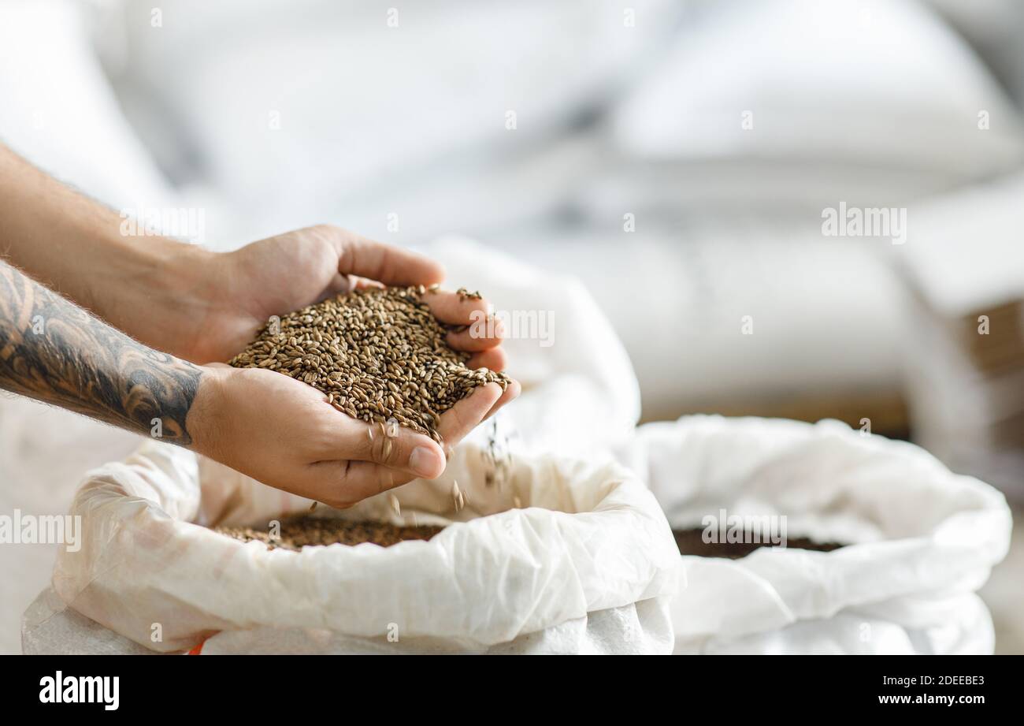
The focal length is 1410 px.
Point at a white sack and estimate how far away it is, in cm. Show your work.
Pixel: (376, 586)
Edge pixels: (64, 555), (673, 565)
Size in the image = √((673 - 64)² + (565 - 555)²) = 609 px
Real size ≈ 39.0 cm
Depth = focal length × real size / size in the image = 1410 × 39.0 / 609 = 90.3 cm
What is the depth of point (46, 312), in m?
0.920
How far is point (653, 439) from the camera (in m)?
1.266
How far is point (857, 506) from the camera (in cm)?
122.9
